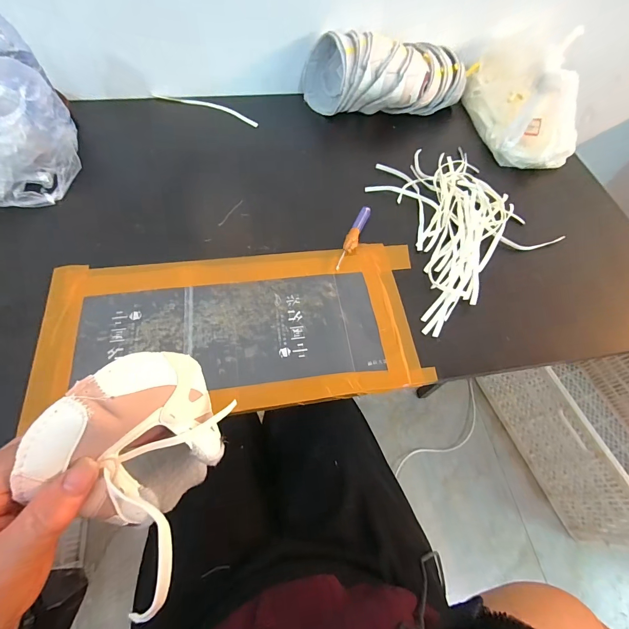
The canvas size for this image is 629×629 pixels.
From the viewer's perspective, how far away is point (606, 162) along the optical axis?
104.5 cm

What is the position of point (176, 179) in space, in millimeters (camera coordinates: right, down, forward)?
(-220, -216, 539)

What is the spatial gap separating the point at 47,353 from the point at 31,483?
248 millimetres

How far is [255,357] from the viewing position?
0.395 meters

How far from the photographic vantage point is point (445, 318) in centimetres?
43.5

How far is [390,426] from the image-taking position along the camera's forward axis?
1102 mm

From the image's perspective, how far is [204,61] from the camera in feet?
2.000

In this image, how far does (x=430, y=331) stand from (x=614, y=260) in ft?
1.048

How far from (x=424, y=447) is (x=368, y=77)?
1.002 m

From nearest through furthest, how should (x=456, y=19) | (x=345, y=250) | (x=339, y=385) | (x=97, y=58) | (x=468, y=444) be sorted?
1. (x=339, y=385)
2. (x=345, y=250)
3. (x=97, y=58)
4. (x=456, y=19)
5. (x=468, y=444)

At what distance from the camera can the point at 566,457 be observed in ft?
3.431

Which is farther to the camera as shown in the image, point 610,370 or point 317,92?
point 610,370

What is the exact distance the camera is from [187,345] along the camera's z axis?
39.6 cm

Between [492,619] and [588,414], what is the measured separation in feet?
4.455

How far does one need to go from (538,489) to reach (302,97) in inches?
50.31

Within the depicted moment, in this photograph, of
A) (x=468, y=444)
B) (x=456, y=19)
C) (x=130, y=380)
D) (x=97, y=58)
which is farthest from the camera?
(x=468, y=444)

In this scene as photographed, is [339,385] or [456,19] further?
[456,19]

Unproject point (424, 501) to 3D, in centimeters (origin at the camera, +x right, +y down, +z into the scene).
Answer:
(33.0, 56.0, 101.1)

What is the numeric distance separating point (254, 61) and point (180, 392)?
25.35 inches

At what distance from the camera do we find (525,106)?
564 millimetres

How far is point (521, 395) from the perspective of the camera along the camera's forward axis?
3.777 feet

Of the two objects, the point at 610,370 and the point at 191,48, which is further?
the point at 610,370

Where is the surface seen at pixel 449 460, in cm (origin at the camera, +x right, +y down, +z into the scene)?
(42.4, 46.1, 106.3)
